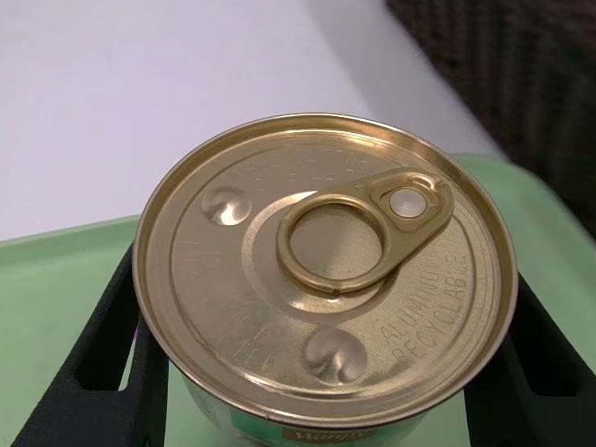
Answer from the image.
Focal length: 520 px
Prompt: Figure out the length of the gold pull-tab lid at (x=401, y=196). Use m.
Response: about 0.034 m

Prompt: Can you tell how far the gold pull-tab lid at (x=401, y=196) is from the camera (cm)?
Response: about 9.6 cm

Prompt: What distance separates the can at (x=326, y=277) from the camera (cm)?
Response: about 8.9 cm

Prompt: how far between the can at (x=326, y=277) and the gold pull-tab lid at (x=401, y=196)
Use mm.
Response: about 22 mm

